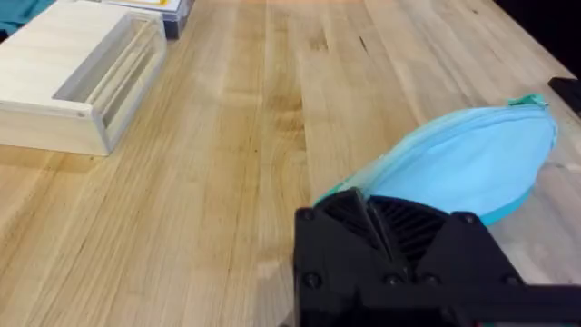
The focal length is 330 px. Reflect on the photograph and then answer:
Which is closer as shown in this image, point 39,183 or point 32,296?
point 32,296

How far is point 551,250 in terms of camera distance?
0.290 meters

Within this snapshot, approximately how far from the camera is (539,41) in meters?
0.622

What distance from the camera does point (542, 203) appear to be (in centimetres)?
32.7

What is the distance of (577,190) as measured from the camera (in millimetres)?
348

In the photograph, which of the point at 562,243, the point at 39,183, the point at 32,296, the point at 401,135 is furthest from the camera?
the point at 401,135

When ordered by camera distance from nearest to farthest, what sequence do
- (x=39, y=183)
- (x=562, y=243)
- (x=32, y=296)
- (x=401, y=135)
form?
(x=32, y=296)
(x=39, y=183)
(x=562, y=243)
(x=401, y=135)

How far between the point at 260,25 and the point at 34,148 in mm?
338

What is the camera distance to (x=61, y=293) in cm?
21.5

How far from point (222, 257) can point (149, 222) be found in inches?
2.57

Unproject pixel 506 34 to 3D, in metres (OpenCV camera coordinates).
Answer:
(0.400, -0.244, 0.606)

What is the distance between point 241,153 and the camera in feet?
1.047

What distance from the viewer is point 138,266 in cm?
23.3

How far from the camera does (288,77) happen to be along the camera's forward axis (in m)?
0.416

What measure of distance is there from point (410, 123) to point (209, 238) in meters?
0.264

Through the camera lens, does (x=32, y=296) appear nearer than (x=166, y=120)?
Yes

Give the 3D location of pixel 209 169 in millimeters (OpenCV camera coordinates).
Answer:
(-71, 2, 300)

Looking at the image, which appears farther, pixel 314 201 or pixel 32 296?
pixel 314 201

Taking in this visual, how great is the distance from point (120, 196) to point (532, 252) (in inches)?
13.86

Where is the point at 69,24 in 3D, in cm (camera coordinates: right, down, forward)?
(-21.7, -14.2, 32.9)

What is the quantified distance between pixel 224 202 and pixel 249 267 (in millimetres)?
62

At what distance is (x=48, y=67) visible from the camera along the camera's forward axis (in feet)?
0.924

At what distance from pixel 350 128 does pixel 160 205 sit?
0.212 m
